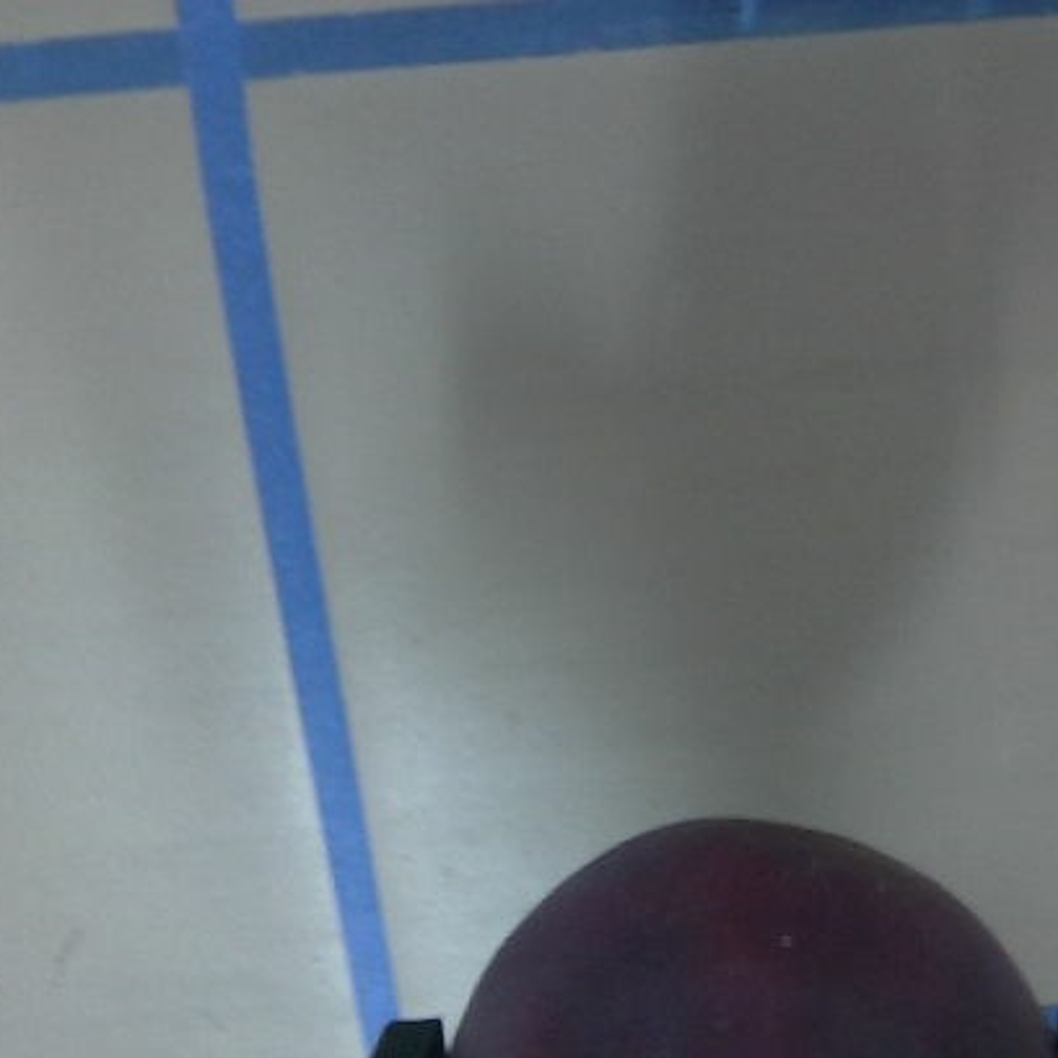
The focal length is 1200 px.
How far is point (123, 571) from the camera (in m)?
0.251
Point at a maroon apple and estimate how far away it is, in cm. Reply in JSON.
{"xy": [745, 1035], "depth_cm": 12.5}
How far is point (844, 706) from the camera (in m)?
0.275
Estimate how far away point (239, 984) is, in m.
0.287
